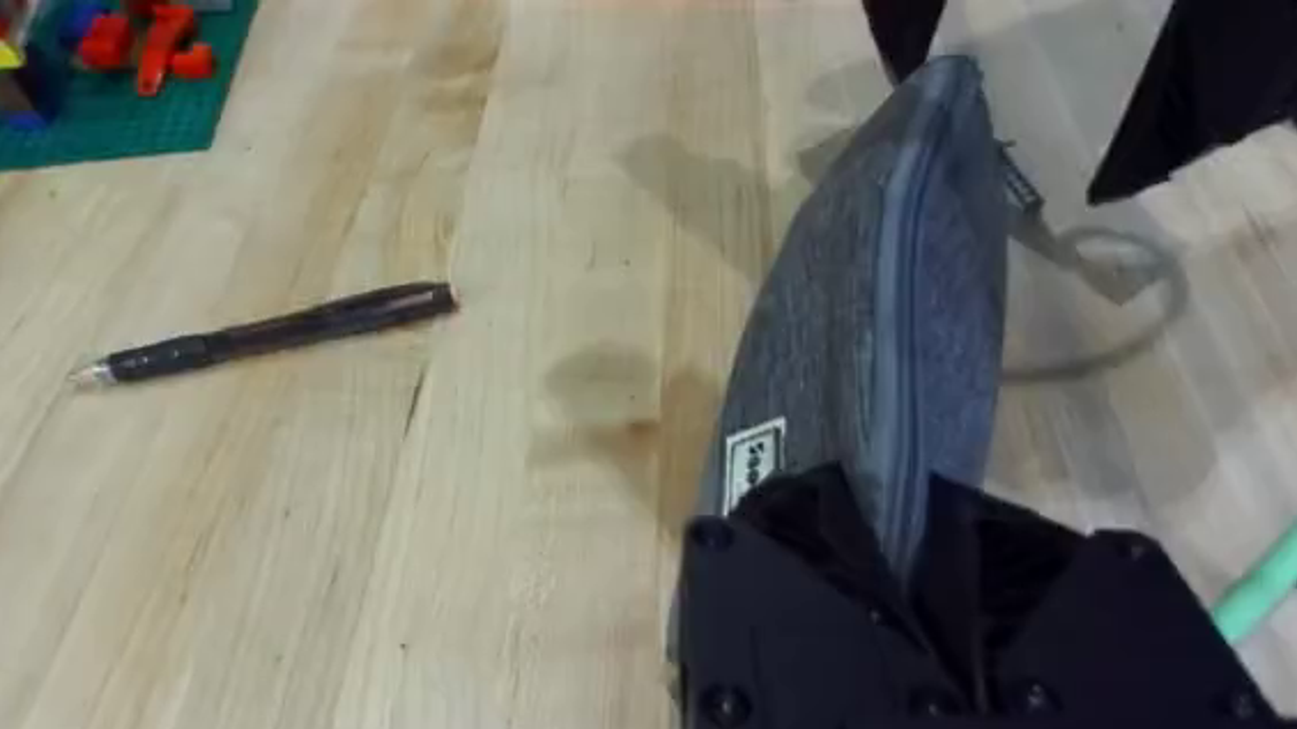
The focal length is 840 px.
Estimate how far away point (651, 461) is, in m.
0.288
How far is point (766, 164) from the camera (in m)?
0.381
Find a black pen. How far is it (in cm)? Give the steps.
Location: (382, 309)
Opposite edges: (75, 381), (453, 292)
Size in pixels = sqrt((453 - 75)**2 + (381 - 292)**2) = 388 px
True size ~ 14.7 cm
Distance = focal length * true size / size in pixels = 840 * 14.7 / 388 = 31.8 cm
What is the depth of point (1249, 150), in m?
0.376
